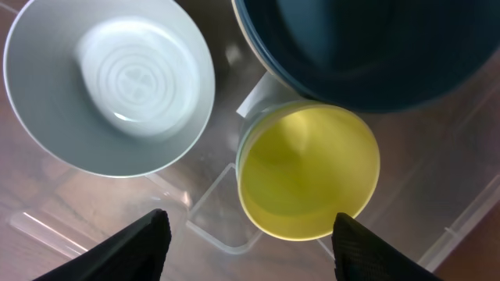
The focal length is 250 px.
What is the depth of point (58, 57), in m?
0.174
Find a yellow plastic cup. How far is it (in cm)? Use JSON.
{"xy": [285, 140], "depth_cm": 22.9}
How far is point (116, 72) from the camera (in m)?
0.196
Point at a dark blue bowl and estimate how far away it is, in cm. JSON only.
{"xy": [372, 55], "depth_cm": 21.4}
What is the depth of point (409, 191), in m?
0.275
